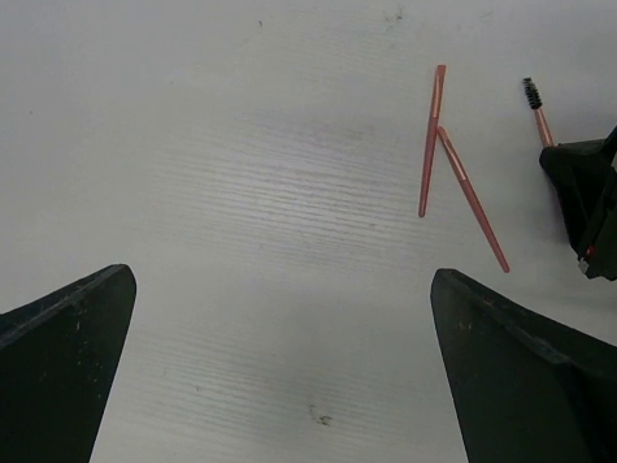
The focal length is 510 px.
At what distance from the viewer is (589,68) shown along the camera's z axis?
13.51 inches

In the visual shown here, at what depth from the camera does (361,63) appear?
0.34 meters

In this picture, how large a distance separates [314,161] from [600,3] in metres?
0.23

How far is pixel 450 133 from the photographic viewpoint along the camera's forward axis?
0.34 meters

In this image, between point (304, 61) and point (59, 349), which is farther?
point (304, 61)

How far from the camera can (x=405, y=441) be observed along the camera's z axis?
0.33 metres

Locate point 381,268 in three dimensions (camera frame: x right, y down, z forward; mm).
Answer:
(48, 24, 337)

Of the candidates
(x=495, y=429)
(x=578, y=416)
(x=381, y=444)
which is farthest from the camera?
(x=381, y=444)

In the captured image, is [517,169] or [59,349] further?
[517,169]

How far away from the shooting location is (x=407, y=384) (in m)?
0.33

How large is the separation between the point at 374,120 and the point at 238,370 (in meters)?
0.19

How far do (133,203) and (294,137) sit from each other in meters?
0.12

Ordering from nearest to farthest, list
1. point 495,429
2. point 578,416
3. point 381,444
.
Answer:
1. point 578,416
2. point 495,429
3. point 381,444

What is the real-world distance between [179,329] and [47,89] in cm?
19.1

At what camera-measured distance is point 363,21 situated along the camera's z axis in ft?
1.14

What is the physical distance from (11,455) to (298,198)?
26.4 cm

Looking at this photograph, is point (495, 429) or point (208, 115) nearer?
point (495, 429)

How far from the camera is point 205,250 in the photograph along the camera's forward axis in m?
0.34

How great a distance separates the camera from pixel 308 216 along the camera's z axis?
340 millimetres

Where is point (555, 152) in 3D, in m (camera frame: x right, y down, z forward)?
(0.151, -0.048, 0.309)

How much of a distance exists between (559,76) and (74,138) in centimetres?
33.5

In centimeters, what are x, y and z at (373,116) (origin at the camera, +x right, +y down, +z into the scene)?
(4.4, -7.8, 34.3)

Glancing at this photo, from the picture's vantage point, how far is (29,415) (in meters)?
0.09
